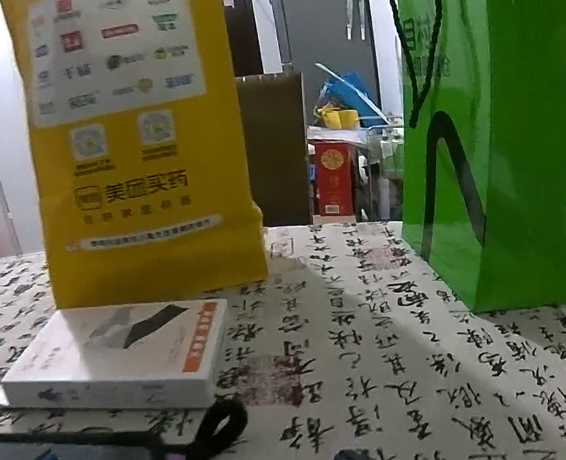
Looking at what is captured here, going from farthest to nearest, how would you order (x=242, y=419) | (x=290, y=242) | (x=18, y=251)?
1. (x=18, y=251)
2. (x=290, y=242)
3. (x=242, y=419)

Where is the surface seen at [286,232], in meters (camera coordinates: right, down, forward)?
(0.004, 0.003, 0.507)

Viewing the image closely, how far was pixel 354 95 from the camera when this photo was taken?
2335mm

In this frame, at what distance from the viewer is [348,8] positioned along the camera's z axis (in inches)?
103.75

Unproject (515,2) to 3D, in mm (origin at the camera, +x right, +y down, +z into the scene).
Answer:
(152, -153, 261)

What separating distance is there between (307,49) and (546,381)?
2748 mm

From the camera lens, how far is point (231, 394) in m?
0.257

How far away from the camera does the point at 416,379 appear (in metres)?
0.259

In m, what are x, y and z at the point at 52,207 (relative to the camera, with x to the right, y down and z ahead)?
(-0.166, -0.022, 0.326)

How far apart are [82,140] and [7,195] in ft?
8.677

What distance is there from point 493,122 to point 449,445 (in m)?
0.196

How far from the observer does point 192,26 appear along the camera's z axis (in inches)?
12.26

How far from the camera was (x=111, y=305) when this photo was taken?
32.7cm

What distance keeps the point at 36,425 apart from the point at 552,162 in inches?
14.60

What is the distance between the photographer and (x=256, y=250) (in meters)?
0.390

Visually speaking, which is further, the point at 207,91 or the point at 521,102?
the point at 207,91

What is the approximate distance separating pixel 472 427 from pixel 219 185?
23.5 cm

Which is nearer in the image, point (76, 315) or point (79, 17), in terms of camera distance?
point (79, 17)

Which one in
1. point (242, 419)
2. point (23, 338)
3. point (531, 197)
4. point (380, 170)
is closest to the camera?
point (242, 419)

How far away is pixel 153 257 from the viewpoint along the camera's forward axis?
1.153ft

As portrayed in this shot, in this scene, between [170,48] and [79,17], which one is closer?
[79,17]

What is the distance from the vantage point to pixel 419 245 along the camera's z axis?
0.428 metres

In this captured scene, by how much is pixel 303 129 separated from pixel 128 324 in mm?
802
